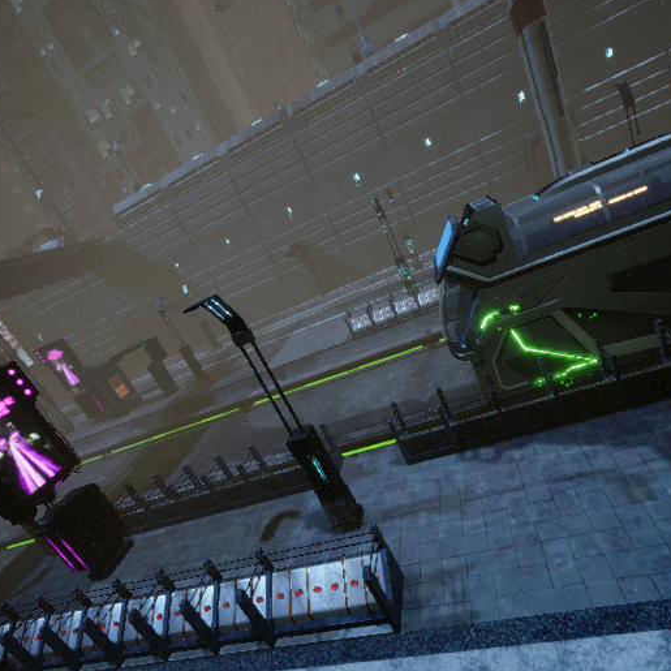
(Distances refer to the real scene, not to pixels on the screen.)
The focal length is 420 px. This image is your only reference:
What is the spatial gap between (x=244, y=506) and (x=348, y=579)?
5.34m

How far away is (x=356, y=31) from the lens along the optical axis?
39.6m

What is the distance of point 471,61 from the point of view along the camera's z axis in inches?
1096

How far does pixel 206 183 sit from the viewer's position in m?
35.0

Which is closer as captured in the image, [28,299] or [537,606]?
[537,606]

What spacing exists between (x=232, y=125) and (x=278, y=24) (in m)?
22.1

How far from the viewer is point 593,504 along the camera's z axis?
6718mm

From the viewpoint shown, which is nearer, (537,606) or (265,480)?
(537,606)

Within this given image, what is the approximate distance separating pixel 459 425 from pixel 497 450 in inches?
37.7

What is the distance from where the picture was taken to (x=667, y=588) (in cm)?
515

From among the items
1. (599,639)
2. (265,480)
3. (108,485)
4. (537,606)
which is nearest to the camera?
(599,639)

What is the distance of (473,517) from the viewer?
25.0 feet

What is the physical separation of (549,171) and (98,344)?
4302 cm

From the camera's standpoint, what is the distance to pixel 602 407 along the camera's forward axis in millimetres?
8393

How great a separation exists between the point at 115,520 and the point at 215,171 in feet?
96.5

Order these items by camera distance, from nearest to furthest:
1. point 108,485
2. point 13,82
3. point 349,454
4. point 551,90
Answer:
point 349,454 → point 551,90 → point 108,485 → point 13,82

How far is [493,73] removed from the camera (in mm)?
27811

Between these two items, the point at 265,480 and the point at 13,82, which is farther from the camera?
the point at 13,82

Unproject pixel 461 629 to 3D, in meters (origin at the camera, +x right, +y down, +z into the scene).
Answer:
(1.86, 4.33, 5.89)

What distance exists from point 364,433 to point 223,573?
17.9 feet

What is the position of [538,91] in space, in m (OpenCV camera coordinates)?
(8.75, -10.41, 17.83)

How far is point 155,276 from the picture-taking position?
38.9 metres

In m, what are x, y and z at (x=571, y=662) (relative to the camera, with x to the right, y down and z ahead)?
(2.95, 4.09, 4.93)
